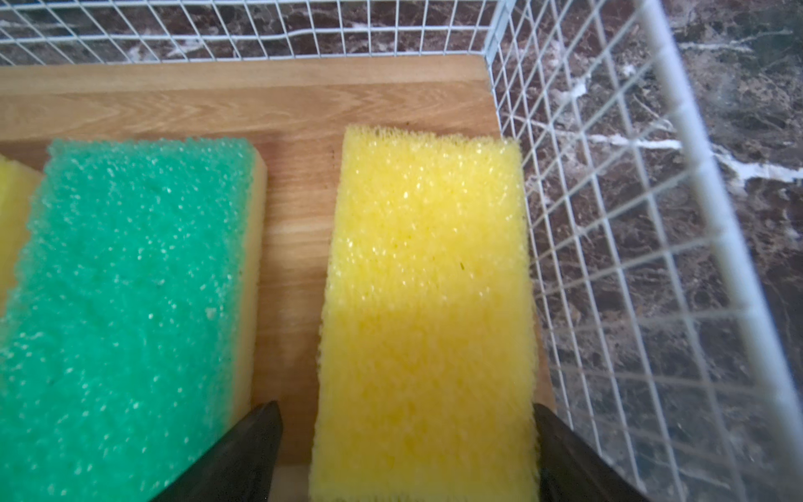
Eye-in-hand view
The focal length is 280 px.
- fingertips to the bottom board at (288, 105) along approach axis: 9.1 centimeters
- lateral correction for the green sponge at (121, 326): Left
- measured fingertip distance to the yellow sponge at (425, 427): 1.6 centimeters
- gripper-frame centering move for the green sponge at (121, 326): 8.6 centimeters left; 3.0 centimeters up
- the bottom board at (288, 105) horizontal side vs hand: Left
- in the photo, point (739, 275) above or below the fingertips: Above
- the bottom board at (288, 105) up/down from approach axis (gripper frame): 8.8 centimeters up
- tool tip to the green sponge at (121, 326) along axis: 0.9 centimeters
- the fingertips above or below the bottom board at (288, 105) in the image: Below
